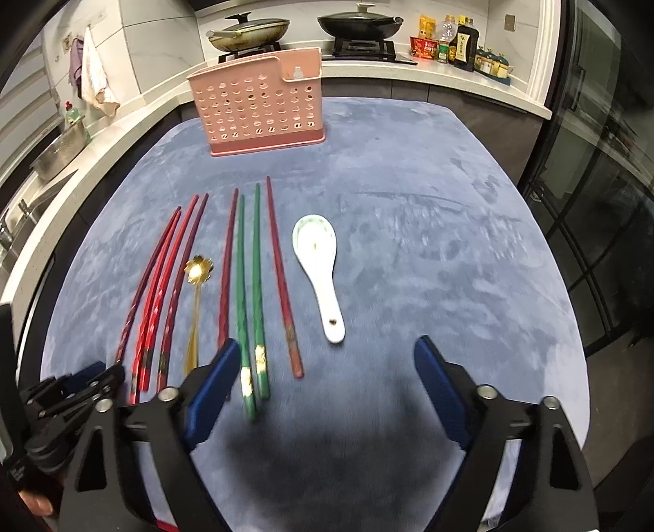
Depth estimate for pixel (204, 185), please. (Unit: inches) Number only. 12.0
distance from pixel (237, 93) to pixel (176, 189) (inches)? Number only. 6.4
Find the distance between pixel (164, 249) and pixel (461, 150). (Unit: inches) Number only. 17.6
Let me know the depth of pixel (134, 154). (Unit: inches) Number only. 17.6
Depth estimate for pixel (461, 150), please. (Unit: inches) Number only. 13.2
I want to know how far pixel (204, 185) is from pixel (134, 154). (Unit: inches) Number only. 15.6
